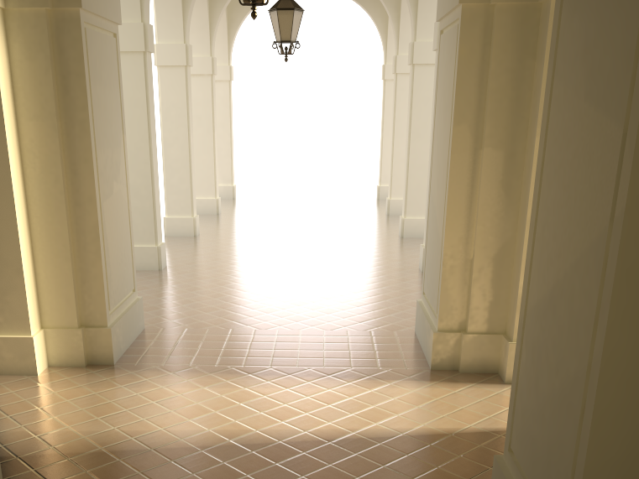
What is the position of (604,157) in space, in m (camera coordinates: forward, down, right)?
(3.51, -0.35, 1.27)

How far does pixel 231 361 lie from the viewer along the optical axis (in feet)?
26.7

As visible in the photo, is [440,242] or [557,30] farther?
[440,242]

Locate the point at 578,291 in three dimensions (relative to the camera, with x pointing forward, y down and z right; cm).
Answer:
(369, 26, 127)

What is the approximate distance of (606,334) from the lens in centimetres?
331

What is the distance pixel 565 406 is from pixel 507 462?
1.20m

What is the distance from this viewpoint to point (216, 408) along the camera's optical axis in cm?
677

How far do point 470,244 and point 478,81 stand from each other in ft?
5.09

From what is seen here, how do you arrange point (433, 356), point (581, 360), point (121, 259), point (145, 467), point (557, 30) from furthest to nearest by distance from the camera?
point (121, 259), point (433, 356), point (145, 467), point (557, 30), point (581, 360)

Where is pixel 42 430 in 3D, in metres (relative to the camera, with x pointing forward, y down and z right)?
(6.18, 1.66, -2.44)

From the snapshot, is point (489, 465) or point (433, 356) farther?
point (433, 356)

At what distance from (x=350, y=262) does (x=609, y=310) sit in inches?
421

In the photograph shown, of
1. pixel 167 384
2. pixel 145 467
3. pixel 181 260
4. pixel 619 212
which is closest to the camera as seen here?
pixel 619 212

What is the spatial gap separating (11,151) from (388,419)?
176 inches

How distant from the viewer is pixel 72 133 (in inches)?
301

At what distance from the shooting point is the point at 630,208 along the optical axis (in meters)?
3.22

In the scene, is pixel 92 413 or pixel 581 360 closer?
pixel 581 360

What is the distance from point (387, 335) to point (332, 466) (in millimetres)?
3790

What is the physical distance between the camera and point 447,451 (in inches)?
233

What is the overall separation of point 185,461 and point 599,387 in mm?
3449

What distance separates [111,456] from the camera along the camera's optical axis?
570 cm

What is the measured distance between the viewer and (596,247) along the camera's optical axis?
3.51 metres

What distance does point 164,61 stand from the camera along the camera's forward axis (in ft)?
53.7
